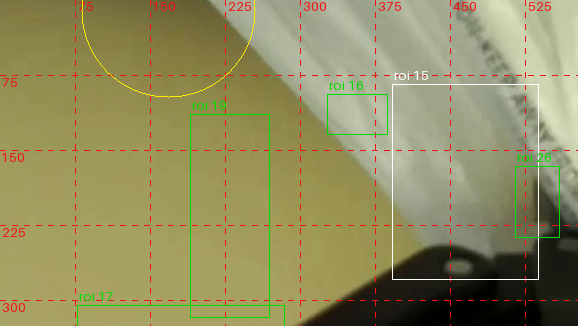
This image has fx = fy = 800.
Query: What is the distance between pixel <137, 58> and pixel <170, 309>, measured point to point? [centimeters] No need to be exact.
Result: roughly 32cm
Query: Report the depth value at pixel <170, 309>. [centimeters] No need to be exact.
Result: roughly 96cm
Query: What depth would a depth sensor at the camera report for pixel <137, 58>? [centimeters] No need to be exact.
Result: roughly 105cm
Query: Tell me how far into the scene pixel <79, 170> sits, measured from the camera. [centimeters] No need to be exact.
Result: roughly 97cm
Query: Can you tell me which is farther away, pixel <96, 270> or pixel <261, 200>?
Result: pixel <261, 200>
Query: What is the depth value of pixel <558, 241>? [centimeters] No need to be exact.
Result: roughly 12cm
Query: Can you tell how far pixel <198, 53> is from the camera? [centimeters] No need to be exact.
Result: roughly 111cm
